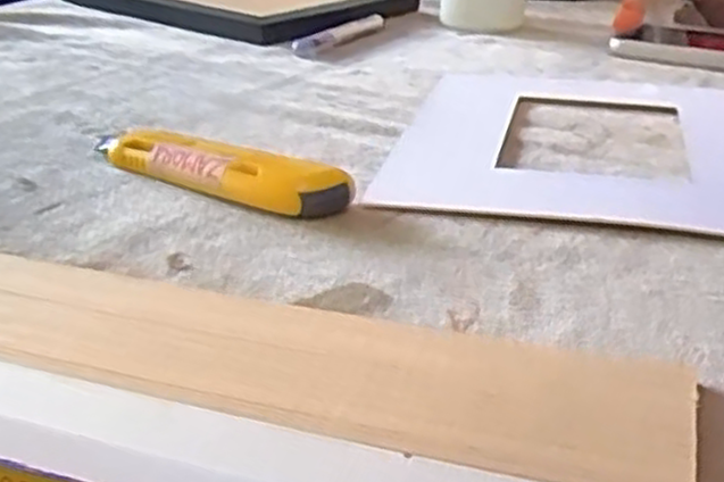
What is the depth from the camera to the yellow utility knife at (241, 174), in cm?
37.7
